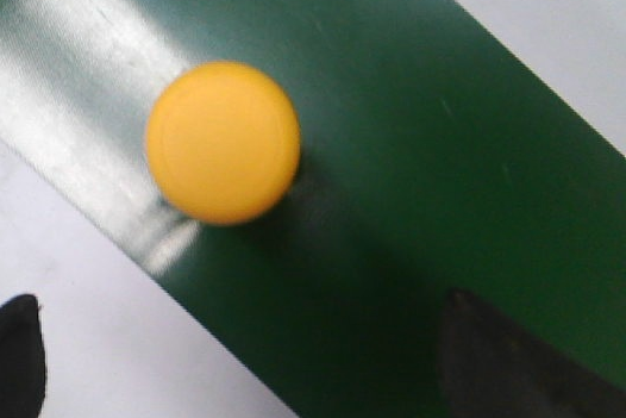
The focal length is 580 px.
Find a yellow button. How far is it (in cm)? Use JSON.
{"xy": [223, 138], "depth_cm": 11.4}
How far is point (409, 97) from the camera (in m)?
0.212
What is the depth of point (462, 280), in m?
0.211
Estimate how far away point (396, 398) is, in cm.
21.3
